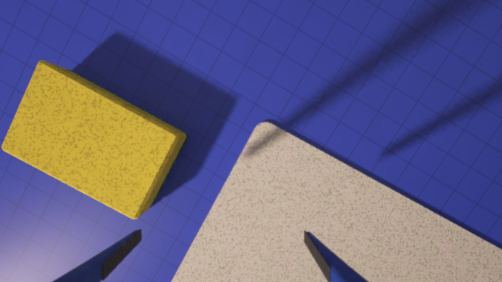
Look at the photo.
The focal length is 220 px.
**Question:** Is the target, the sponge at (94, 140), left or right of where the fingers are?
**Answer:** Left.

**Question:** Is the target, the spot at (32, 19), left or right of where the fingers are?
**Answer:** Left.

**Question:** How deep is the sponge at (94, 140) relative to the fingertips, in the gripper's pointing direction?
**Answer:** 0.017 m.

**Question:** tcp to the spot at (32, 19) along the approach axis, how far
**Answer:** 0.043 m.

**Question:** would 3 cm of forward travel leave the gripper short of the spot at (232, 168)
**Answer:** Yes.

